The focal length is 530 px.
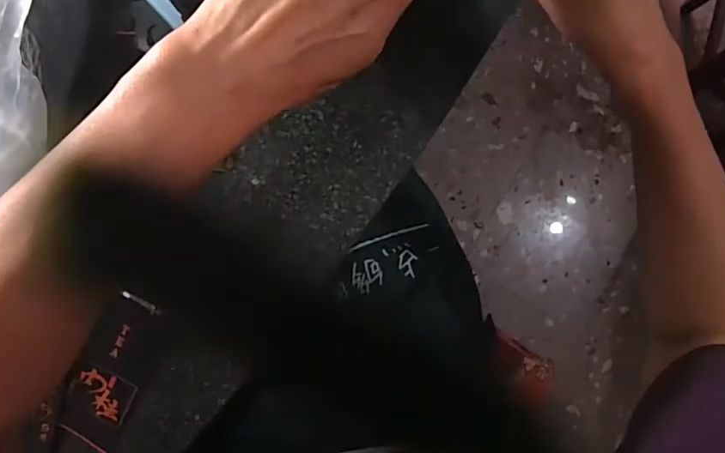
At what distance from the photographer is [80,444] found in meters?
0.34

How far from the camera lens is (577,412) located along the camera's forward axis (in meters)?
1.07

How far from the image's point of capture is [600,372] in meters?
1.07

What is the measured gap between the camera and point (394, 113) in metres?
0.36

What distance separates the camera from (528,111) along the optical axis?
1.10m

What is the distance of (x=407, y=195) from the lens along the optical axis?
1.639 ft

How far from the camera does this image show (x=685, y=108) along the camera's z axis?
249mm

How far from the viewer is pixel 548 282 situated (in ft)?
3.59

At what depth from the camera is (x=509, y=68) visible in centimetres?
108.5

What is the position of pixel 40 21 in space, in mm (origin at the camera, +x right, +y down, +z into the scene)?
(-197, -120, 261)
